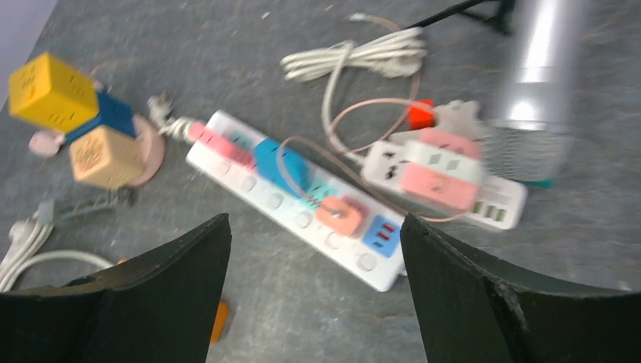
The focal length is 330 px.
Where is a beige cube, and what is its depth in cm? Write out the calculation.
Location: (105, 155)
Opposite edges: (98, 126), (112, 188)
Span in the image = √((112 - 98)² + (188 - 126)²) = 64 px
Real span ≈ 8.1 cm
Depth = focal length · real span / span in the image = 330 · 8.1 / 64 = 41.8 cm
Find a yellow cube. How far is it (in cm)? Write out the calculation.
Location: (52, 94)
Opposite edges: (36, 124), (70, 67)
Span in the image = √((70 - 36)² + (124 - 67)²) = 66 px
Real span ≈ 7.8 cm
Depth = focal length · real span / span in the image = 330 · 7.8 / 66 = 39.0 cm
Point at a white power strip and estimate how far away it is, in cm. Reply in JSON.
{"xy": [368, 256], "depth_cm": 33.9}
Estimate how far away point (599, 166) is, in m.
0.329
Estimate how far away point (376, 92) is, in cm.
41.1
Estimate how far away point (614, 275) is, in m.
0.306
